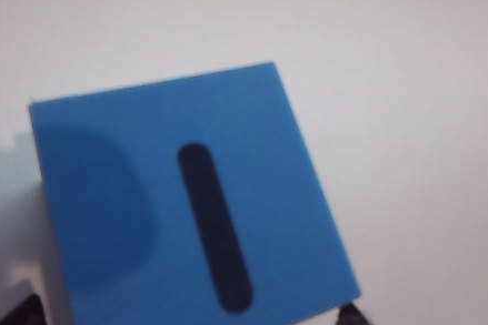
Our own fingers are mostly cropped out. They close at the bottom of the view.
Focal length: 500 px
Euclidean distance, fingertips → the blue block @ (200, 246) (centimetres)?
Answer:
1.5
